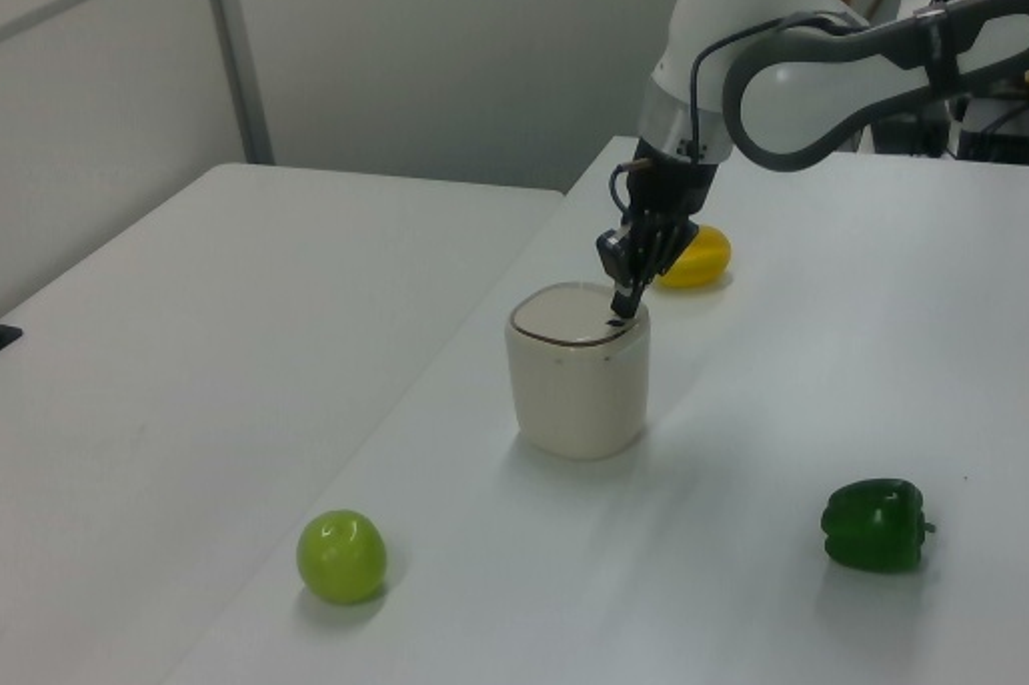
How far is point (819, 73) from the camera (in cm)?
88.5
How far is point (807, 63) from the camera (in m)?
0.886
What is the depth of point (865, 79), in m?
0.879
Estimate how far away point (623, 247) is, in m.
1.094
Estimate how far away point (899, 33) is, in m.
0.862
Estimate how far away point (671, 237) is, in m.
1.130
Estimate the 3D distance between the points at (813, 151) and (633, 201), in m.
0.213
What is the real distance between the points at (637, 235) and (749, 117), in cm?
20.9
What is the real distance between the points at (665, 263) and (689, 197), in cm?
10.3
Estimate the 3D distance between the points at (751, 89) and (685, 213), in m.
0.193
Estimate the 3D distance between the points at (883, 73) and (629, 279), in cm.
32.7
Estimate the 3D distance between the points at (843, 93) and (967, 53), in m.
0.087
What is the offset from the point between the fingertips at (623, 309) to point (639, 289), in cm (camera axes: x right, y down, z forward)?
1.4, -1.7, -2.0
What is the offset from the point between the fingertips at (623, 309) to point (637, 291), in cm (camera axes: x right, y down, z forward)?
1.2, -1.4, -2.6
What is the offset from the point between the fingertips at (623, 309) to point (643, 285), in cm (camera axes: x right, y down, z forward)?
1.8, -2.0, -2.4
